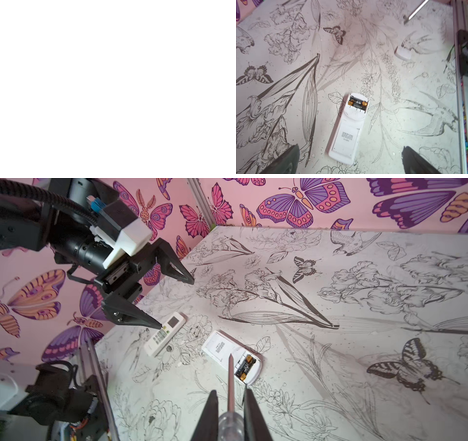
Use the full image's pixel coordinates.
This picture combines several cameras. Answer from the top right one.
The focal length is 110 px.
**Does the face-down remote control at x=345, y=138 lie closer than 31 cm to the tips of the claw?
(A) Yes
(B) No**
A

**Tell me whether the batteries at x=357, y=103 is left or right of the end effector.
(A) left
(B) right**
B

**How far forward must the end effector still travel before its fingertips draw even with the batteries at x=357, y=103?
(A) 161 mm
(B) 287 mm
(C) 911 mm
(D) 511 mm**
A

